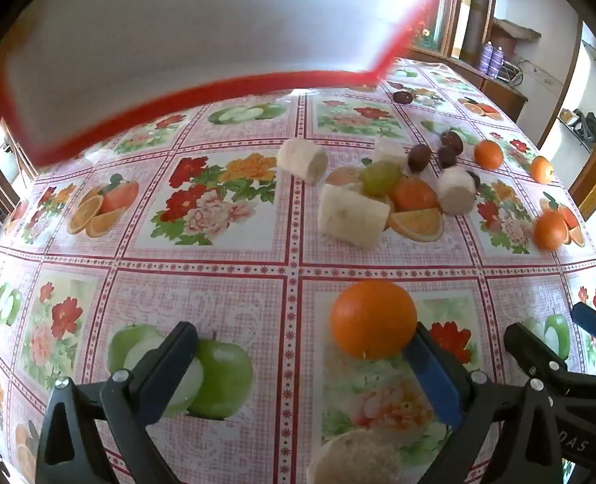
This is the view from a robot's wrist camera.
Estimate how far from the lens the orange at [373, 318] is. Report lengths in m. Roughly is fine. Around 0.08 m
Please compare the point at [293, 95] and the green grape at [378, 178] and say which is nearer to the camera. The green grape at [378, 178]
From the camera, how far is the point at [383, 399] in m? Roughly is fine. Around 0.09 m
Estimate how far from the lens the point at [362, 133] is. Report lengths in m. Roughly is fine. Around 0.21 m
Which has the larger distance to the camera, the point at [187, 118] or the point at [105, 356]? The point at [187, 118]
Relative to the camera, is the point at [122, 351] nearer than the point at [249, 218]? Yes
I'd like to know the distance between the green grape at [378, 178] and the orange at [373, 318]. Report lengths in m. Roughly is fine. Around 0.10 m
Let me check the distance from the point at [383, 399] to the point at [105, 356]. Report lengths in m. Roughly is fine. Around 0.15 m
